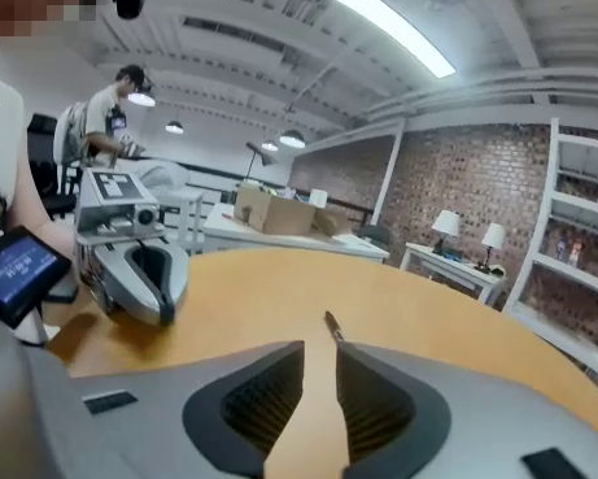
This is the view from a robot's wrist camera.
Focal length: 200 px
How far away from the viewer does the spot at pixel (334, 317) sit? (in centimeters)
Roughly 28.3 cm
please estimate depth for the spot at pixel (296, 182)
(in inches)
Roughly 214.5 in
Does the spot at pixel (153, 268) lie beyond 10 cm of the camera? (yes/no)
Yes
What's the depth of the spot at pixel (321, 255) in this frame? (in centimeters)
Roughly 64.1 cm
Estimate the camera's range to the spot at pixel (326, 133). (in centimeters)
Roughly 442.9 cm
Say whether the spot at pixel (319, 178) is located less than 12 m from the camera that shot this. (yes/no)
Yes
